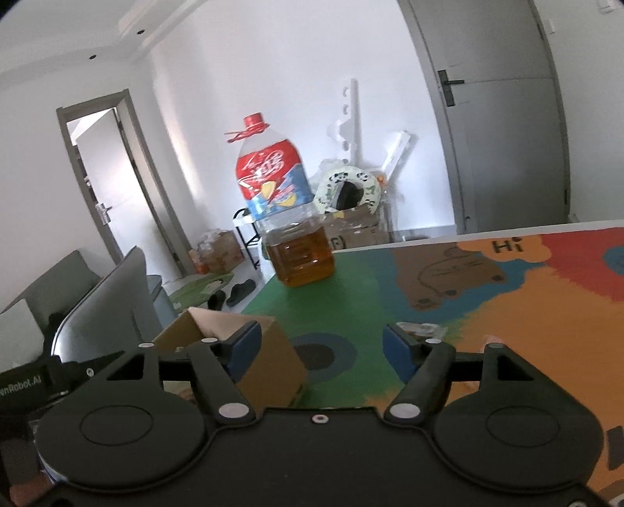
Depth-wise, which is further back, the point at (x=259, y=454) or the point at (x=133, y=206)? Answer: point at (x=133, y=206)
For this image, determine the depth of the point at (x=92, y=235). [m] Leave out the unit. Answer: 1.79
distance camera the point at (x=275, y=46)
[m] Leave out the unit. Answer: 1.59
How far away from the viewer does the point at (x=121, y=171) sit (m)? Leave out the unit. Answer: 2.34
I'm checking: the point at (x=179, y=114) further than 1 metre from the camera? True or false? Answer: True.
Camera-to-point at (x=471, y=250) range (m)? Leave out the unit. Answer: 0.43
